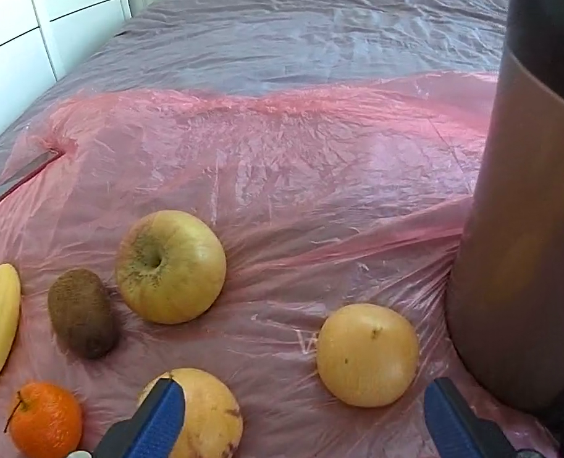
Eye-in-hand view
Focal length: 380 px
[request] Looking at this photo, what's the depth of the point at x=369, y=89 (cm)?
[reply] 36.5
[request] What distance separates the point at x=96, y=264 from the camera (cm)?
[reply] 25.7
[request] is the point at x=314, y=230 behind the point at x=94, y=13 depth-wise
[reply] No
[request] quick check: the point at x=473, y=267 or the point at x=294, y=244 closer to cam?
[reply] point at x=473, y=267
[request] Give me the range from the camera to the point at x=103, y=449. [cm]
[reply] 7.3
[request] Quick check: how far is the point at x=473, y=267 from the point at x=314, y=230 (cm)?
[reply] 10.5
